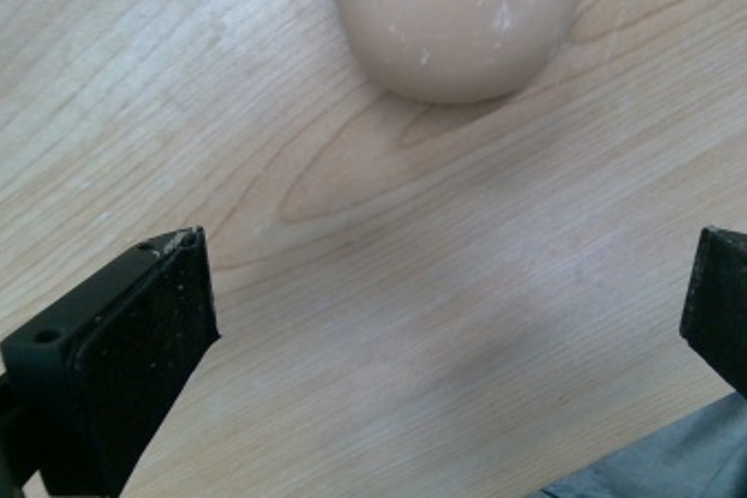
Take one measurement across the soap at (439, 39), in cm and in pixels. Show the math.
Real size ≈ 4.7 cm
Opposite edges: (348, 39), (562, 39)
Size in the image = 562 - 348 = 214 px
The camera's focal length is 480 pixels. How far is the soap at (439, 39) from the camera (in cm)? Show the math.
Depth = focal length · real size / size in the image = 480 · 4.7 / 214 = 10.5 cm
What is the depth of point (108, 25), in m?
0.12
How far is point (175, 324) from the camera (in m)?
0.08
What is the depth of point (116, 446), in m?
0.06
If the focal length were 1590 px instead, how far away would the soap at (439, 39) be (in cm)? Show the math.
Depth = focal length · real size / size in the image = 1590 · 4.7 / 214 = 34.9 cm
